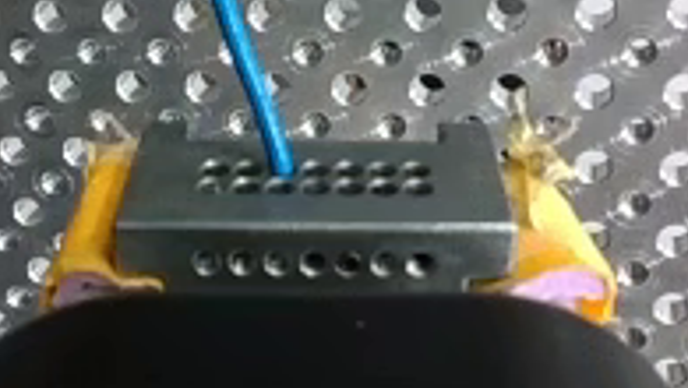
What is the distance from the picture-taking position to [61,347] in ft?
0.28

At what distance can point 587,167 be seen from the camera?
26.6 centimetres

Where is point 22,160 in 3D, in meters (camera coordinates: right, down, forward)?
(-0.093, -0.010, 0.304)

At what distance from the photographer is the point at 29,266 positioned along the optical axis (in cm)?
32.1

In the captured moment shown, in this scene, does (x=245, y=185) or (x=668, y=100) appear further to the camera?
(x=668, y=100)

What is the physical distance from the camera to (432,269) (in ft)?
0.37

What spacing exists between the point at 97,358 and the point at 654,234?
211 millimetres

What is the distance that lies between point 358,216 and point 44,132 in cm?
20.7

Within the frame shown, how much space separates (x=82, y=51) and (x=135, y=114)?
0.02 metres

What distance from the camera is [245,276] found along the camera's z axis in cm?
11.4

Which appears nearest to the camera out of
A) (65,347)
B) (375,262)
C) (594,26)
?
(65,347)

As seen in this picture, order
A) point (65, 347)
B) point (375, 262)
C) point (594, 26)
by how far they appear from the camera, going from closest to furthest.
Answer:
point (65, 347) → point (375, 262) → point (594, 26)

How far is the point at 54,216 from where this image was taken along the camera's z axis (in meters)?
0.31

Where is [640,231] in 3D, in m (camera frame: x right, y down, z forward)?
(0.074, 0.009, 0.270)

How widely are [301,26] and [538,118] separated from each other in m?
0.06

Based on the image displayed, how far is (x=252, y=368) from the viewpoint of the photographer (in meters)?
0.08

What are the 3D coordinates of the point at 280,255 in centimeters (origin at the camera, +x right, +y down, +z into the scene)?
(-0.7, 0.7, 11.3)

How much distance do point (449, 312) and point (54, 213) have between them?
9.47 inches

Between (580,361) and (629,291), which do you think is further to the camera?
(629,291)

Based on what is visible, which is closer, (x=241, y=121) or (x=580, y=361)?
(x=580, y=361)

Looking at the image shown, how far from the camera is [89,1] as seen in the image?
0.901ft

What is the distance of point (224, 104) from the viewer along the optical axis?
28.0cm

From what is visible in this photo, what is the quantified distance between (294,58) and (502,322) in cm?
19.0
